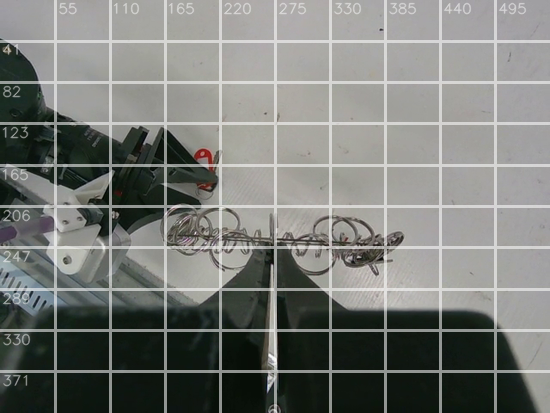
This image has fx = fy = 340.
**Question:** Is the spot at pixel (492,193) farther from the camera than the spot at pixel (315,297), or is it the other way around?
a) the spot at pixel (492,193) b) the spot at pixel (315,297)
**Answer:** a) the spot at pixel (492,193)

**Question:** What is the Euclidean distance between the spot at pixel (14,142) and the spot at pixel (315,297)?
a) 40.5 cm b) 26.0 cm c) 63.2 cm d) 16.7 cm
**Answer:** b) 26.0 cm

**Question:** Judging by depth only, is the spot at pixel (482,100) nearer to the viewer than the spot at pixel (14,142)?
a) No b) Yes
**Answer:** a) No

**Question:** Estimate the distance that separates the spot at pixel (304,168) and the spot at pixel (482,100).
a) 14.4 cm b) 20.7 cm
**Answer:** b) 20.7 cm

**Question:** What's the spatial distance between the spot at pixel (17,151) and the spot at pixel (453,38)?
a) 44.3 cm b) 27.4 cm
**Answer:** a) 44.3 cm

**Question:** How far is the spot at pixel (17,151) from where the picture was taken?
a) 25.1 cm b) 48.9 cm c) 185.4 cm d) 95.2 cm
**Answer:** a) 25.1 cm

